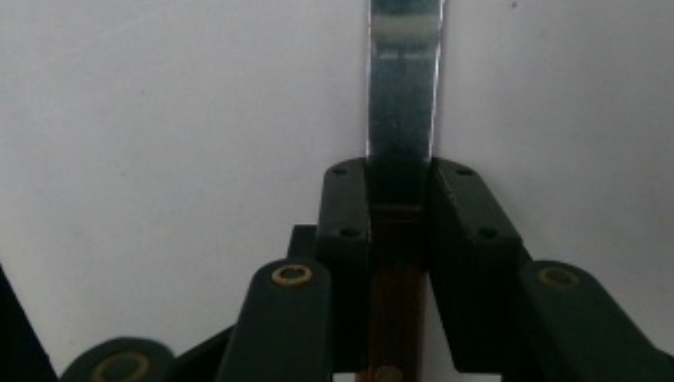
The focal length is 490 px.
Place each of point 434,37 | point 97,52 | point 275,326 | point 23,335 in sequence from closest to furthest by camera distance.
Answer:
1. point 275,326
2. point 434,37
3. point 97,52
4. point 23,335

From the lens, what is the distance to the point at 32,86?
0.10m

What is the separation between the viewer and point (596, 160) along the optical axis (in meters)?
0.10

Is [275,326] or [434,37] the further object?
[434,37]

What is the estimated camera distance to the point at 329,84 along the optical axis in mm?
100

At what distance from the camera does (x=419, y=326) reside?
9.2 centimetres

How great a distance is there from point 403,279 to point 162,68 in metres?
0.07

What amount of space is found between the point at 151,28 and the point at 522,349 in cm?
9.0

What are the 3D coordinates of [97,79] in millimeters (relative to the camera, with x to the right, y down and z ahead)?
(-51, -24, 104)

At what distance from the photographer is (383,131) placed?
0.09 meters

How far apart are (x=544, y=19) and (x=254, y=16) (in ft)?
0.19

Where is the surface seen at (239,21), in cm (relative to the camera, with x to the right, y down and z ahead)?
(-2.0, -3.5, 9.8)

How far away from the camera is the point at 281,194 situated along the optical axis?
108 mm

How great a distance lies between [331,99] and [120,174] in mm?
50

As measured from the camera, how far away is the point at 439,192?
8.1cm

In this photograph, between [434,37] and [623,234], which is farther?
[623,234]

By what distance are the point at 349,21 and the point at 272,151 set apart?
32 mm

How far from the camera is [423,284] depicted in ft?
0.30

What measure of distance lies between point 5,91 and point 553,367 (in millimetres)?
116

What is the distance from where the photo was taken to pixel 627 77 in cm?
9.6

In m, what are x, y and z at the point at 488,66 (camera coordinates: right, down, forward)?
(0.031, -0.025, 0.097)

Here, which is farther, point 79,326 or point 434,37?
point 79,326

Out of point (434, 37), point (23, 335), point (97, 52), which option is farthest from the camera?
point (23, 335)
